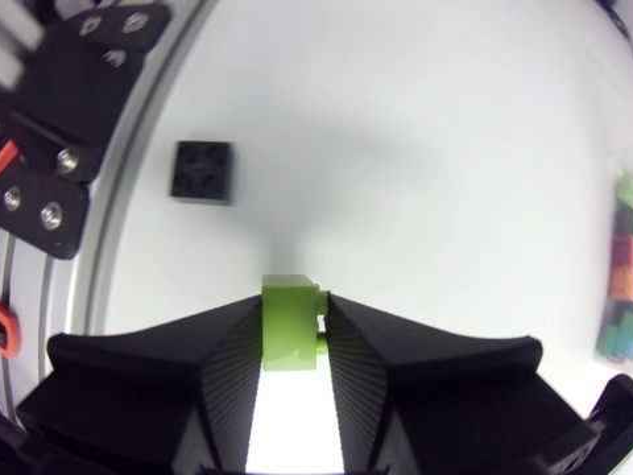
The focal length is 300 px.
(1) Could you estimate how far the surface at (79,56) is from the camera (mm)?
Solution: 83
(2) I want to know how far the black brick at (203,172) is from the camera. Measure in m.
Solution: 0.145
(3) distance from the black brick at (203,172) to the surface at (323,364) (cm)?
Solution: 12.5
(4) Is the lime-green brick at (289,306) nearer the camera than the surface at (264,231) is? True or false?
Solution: true
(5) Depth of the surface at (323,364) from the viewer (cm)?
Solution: 16.2
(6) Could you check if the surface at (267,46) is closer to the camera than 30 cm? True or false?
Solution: true
